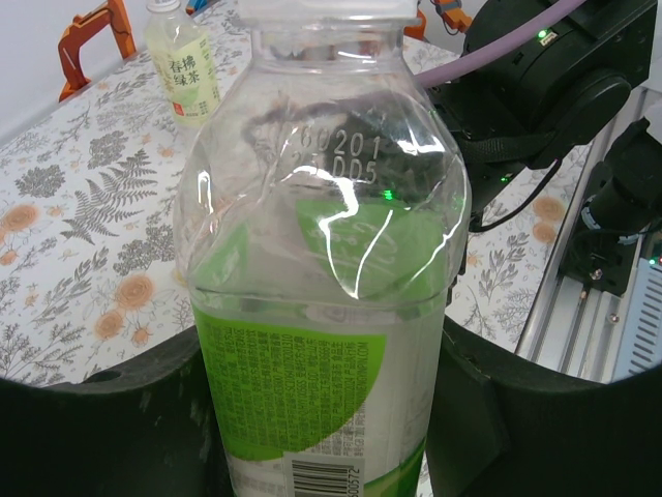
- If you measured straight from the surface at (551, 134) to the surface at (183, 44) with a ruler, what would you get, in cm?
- 35.9 cm
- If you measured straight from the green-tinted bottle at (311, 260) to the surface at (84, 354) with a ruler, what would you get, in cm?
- 42.2 cm
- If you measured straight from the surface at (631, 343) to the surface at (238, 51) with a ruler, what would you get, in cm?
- 69.3 cm
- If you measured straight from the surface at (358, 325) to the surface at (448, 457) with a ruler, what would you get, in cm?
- 4.6 cm
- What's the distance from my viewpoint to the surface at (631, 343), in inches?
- 16.5 in
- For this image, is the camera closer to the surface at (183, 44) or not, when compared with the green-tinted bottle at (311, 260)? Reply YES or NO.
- NO
